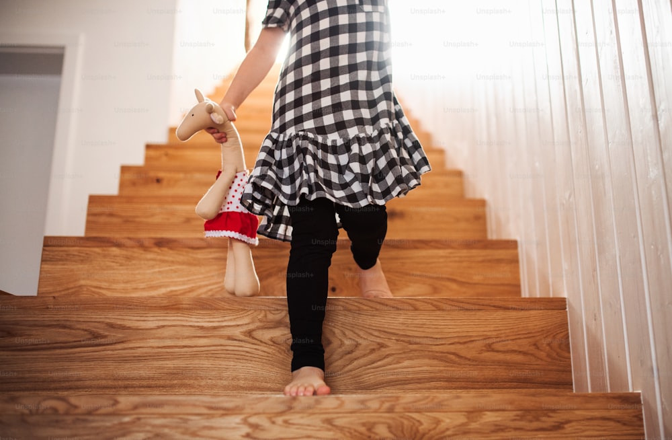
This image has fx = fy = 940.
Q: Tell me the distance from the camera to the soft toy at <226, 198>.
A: The distance between the lens and the soft toy at <226, 198> is 175cm.
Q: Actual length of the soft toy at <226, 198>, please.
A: Measured end to end, the soft toy at <226, 198> is approximately 39cm.
